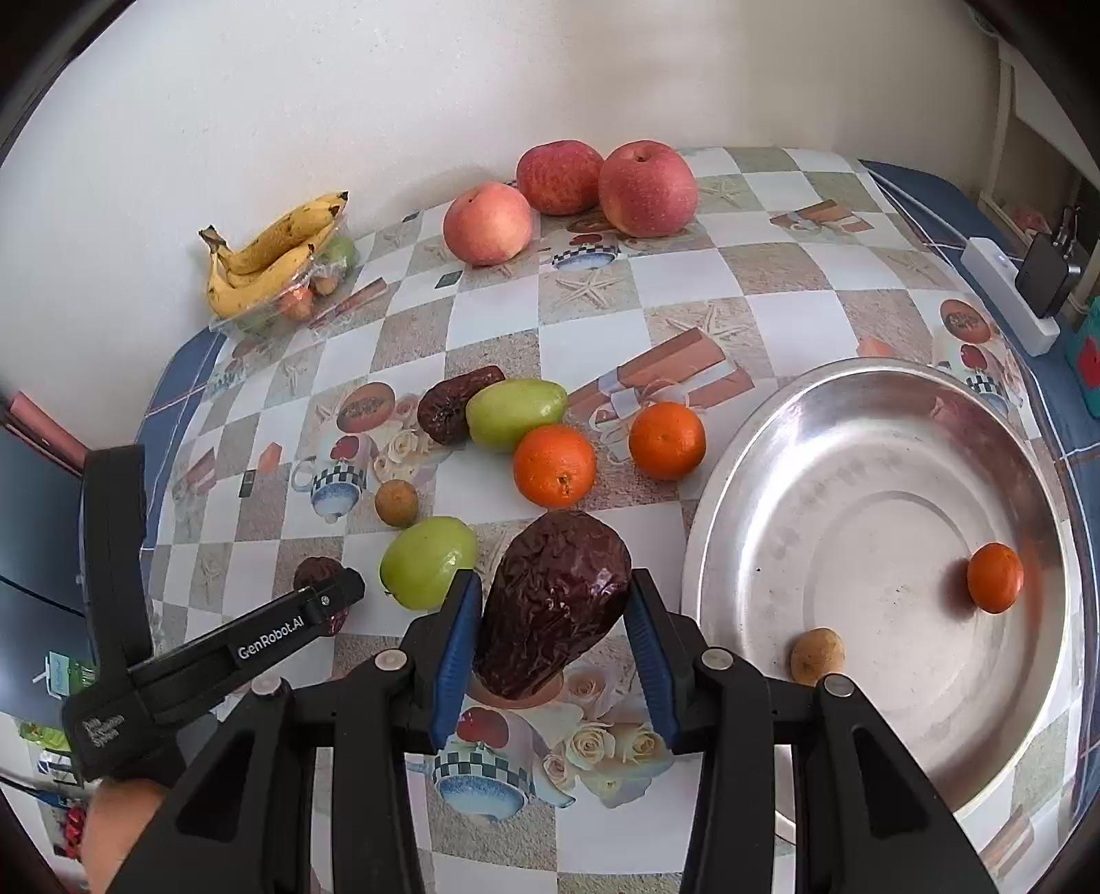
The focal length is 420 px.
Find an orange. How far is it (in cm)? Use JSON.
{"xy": [551, 461], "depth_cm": 18.9}
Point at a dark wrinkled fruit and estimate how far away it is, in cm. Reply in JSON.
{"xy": [555, 600], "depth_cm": 10.2}
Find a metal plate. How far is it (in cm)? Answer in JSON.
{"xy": [845, 510], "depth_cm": 17.2}
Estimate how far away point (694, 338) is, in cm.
22.7
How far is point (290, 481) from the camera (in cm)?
27.8
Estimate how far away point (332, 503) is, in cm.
25.8
